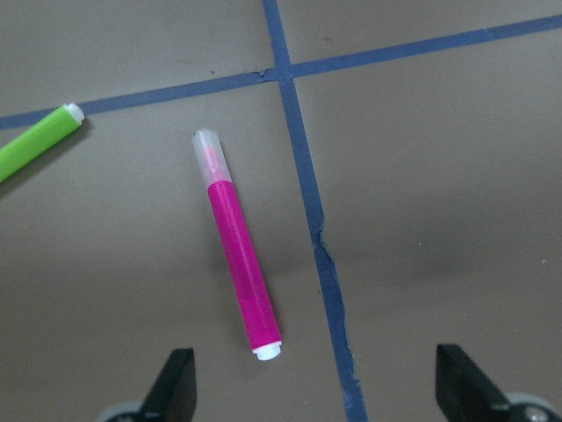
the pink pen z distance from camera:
210mm
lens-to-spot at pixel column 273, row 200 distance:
233mm
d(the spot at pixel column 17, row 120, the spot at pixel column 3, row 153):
32mm
